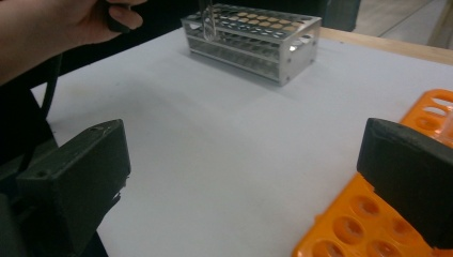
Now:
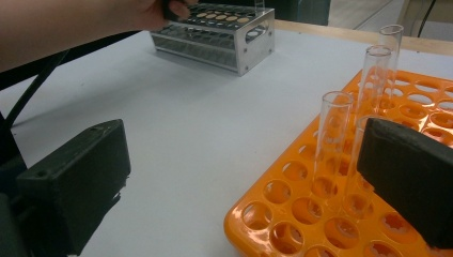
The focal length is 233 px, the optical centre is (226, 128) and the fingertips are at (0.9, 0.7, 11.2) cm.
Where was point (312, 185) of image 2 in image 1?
[387, 227]
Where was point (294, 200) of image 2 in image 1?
[368, 243]
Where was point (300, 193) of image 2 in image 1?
[374, 235]
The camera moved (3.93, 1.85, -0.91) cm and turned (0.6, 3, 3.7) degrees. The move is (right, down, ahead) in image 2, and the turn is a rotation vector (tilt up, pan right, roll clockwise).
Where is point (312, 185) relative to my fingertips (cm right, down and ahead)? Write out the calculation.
In image 1: (387, 227)
Lens distortion: small
Without the rotation = (387, 227) rotated by (-0.6, -3, -3.7) degrees = (376, 217)
Disparity in x = 376 − 312 = 64 px
Pixels from centre = 376 − 226 = 150 px
Depth = (focal length × move right − pixels from centre × move ahead) / disparity = (233 × 3.93 − 150 × (-0.91)) / 64 = (915.69 − (-136.5)) / 64 = 1052.19 / 64 = 16.4 cm
Right of the camera = (x − centre x) × depth / focal length = (312 − 226) × 16.4 / 233 = 6.1 cm
Down from the camera = (y − centre y) × depth / focal length = (185 − 128) × 16.4 / 233 = 4.0 cm
Offset = (right, down, depth) − fingertips = (6.1, 4.0, 16.4) − (0.9, 0.7, 11.2) = (5.2, 3.3, 5.2) cm
Would the fingertips close on that exact spot? no
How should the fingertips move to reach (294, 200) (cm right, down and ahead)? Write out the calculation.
In image 1: (368, 243)
Lens distortion: small
Without the rotation = (368, 243) rotated by (-0.6, -3, -3.7) degrees = (359, 234)
Disparity in x = 359 − 294 = 65 px
Pixels from centre = 359 − 226 = 133 px
Depth = (focal length × move right − pixels from centre × move ahead) / disparity = (233 × 3.93 − 133 × (-0.91)) / 65 = (915.69 − (-121.03)) / 65 = 1036.72 / 65 = 15.9 cm
Right of the camera = (x − centre x) × depth / focal length = (294 − 226) × 15.9 / 233 = 4.6 cm
Down from the camera = (y − centre y) × depth / focal length = (200 − 128) × 15.9 / 233 = 4.9 cm
Offset = (right, down, depth) − fingertips = (4.6, 4.9, 15.9) − (0.9, 0.7, 11.2) = (3.7, 4.2, 4.7) cm
Would the fingertips close on that exact spot? no
